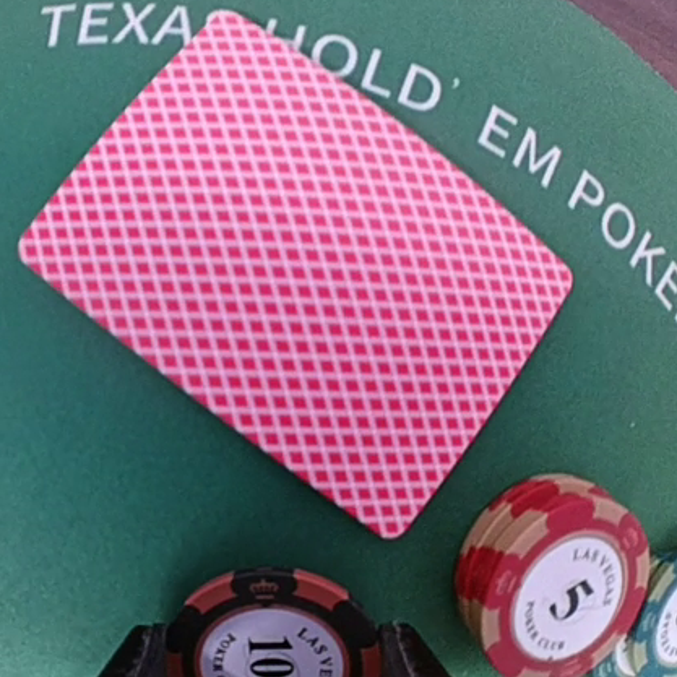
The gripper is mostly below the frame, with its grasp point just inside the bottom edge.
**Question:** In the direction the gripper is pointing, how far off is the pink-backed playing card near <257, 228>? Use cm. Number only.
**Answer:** 3.4

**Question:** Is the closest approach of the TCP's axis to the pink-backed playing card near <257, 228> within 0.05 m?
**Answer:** No.

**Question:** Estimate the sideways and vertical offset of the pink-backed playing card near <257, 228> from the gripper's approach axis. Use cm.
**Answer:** left: 0.3 and up: 7.0

